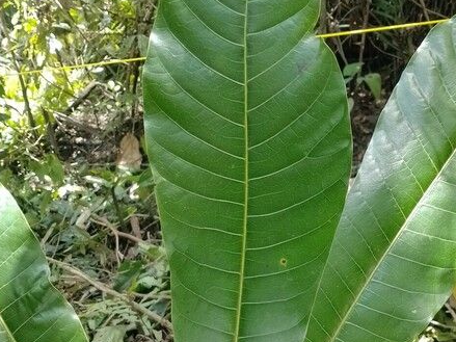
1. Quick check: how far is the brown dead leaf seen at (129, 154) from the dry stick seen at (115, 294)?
~0.83 m
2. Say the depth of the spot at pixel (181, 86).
1.00 m from the camera.
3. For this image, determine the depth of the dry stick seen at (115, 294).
I'd estimate 2.08 m.
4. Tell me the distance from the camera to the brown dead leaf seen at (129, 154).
Roughly 2.81 m from the viewpoint.
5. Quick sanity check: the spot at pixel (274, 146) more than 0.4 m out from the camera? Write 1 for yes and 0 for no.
1
